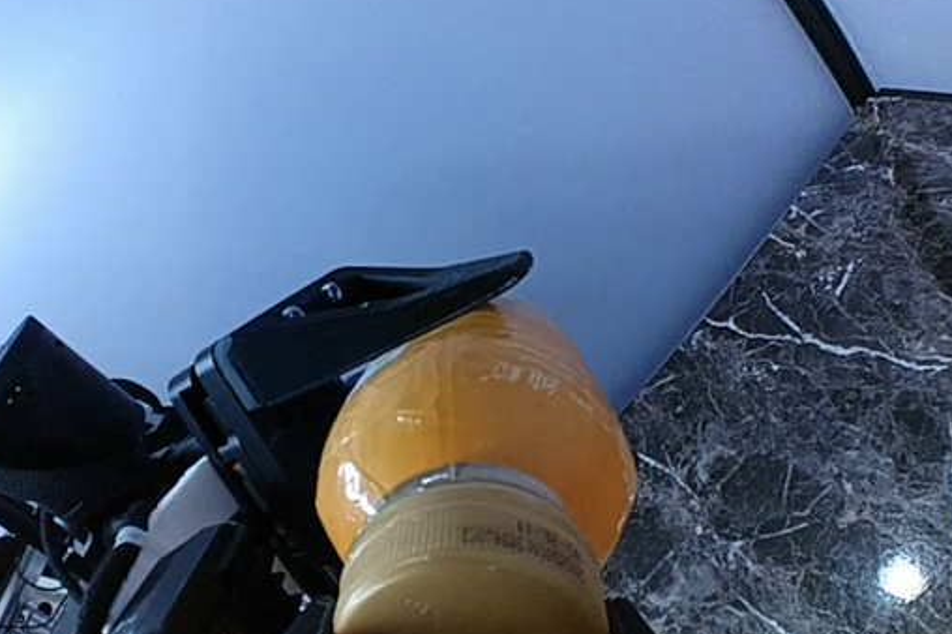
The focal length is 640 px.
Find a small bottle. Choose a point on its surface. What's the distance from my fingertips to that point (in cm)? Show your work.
Where the fingertips would meet: pixel (472, 629), depth ≈ 9.4 cm
Small bottle: pixel (476, 488), depth ≈ 9.0 cm
Ahead = object depth - fingertip depth = 9.0 - 9.4 = -0.4 cm
Right of the fingertips ≈ 0.1 cm
Down from the fingertips ≈ -2.5 cm
Distance = √(ahead² + right² + down²) = √((-0.4)² + 0.1² + (-2.5)²) = 2.5 cm
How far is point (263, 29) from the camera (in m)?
0.51
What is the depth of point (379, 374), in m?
0.13
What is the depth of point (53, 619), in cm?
66.2
